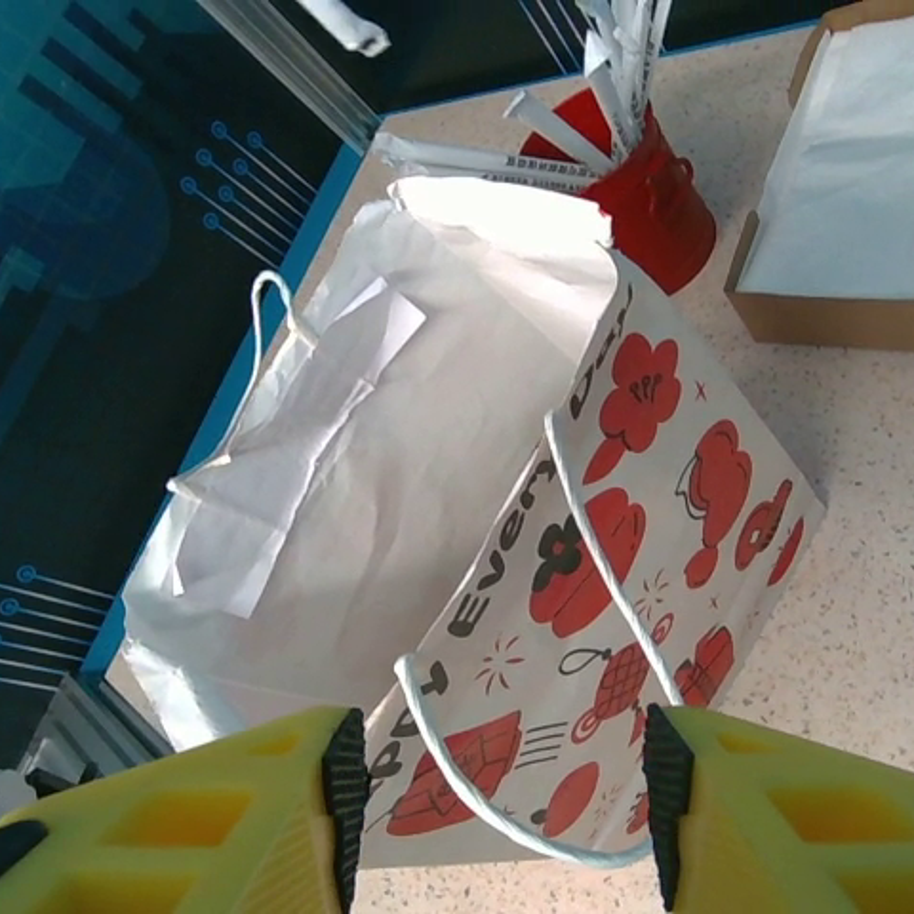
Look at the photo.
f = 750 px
**Please report the left/right offset of the red holder at (665, 229) from the gripper.
(A) right: 108 millimeters (B) left: 108 millimeters**
A

**Measured only along the gripper's pointing direction, how far away from the fingertips is the red holder at (665, 229)?
(A) 256 millimeters (B) 427 millimeters**
B

